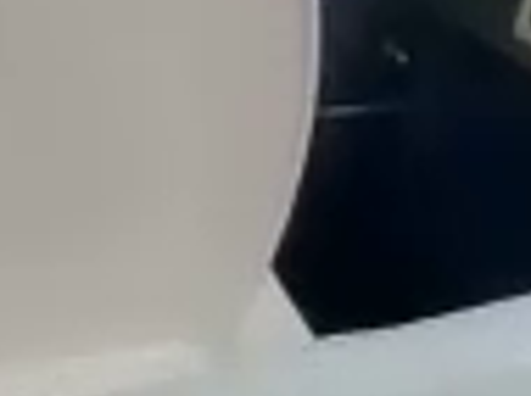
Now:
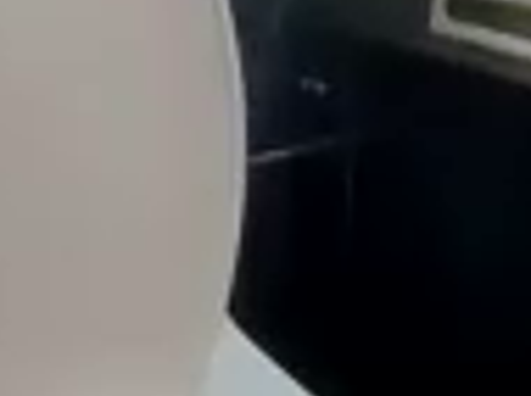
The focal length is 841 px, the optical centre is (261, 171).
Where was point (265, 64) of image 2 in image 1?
[350, 26]
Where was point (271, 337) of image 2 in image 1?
[306, 291]
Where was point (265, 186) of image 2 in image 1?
[332, 140]
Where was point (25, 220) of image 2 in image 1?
[99, 171]
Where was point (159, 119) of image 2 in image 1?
[235, 96]
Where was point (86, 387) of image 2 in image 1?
[129, 322]
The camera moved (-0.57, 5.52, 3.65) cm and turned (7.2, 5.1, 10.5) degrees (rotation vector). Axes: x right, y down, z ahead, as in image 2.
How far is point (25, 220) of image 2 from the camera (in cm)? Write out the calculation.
In image 1: (99, 171)
Lens distortion: small
Without the rotation = (99, 171) rotated by (-7.2, -5.1, -10.5) degrees = (31, 315)
Parallax in y = 315 - 220 = 95 px
Pixels from centre = 315 - 171 = 144 px
Depth = (focal length · move down - pixels from centre · move ahead) / parallax = (841 · 5.52 - 144 · 3.65) / 95 = (4642.32 - 525.6) / 95 = 4116.72 / 95 = 43.3 cm
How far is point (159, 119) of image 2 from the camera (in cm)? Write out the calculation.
In image 1: (235, 96)
Lens distortion: small
Without the rotation = (235, 96) rotated by (-7.2, -5.1, -10.5) degrees = (157, 214)
Parallax in y = 214 - 119 = 95 px
Pixels from centre = 214 - 171 = 43 px
Depth = (focal length · move down - pixels from centre · move ahead) / parallax = (841 · 5.52 - 43 · 3.65) / 95 = (4642.32 - 156.95) / 95 = 4485.37 / 95 = 47.2 cm
